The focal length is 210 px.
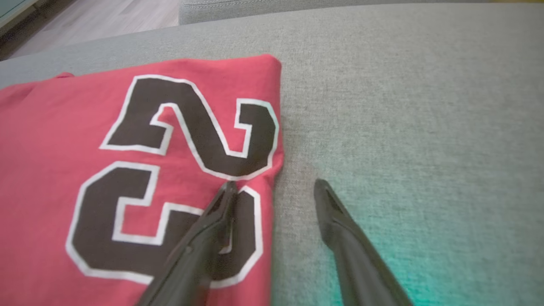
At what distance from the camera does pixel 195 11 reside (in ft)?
1.256

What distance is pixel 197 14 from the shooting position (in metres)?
0.382

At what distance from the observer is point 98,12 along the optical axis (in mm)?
1504

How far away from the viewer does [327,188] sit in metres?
0.093

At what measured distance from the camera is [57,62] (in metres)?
0.263

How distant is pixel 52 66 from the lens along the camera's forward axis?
258 millimetres

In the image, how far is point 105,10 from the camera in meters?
1.484

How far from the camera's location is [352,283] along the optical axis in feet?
0.209

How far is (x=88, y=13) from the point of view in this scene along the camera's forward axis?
1.538 metres
